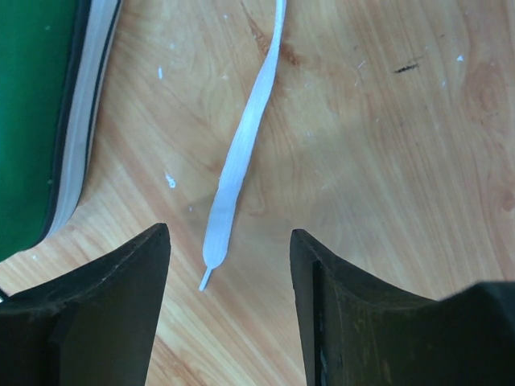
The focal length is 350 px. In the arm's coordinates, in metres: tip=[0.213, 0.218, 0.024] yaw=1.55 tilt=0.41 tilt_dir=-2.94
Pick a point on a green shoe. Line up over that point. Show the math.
Green shoe: pixel (5, 58)
Spot straight below the gripper: (231, 218)
Gap right in the image ≈ -0.058 m
Gap up in the image ≈ 0.075 m
Image right, in the arm's axes = (cos(yaw), sin(yaw)) = (cos(1.55), sin(1.55)) = (0.021, 1.000)
Image up, in the arm's axes = (-sin(yaw), cos(yaw)) = (-1.000, 0.021)
Move = gap right × image right + gap up × image up = -0.058 × (0.021, 1.000) + 0.075 × (-1.000, 0.021) = (-0.076, -0.056) m
Goal = tip + move = (0.213, 0.218) + (-0.076, -0.056) = (0.137, 0.162) m
Distance to move = √((-0.076)² + (-0.056)²) = 0.094 m
Lined up before moving (within 0.02 m)? 0.094 ≥ 0.02, so no
